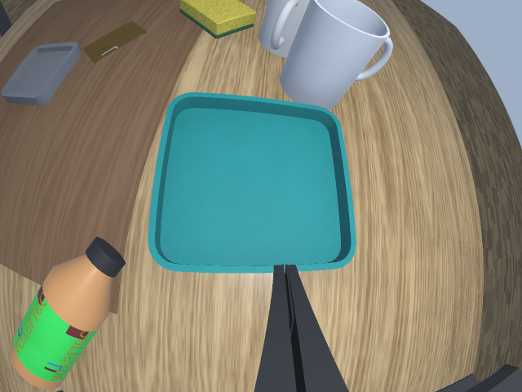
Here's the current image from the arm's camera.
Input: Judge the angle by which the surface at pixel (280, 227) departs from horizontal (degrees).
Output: 0
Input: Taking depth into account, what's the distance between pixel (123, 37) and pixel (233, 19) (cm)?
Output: 16
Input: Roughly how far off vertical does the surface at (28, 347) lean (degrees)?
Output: 89
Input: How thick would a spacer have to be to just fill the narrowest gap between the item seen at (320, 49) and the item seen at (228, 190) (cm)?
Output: 1
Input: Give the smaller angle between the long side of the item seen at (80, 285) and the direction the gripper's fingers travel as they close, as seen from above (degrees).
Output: 53
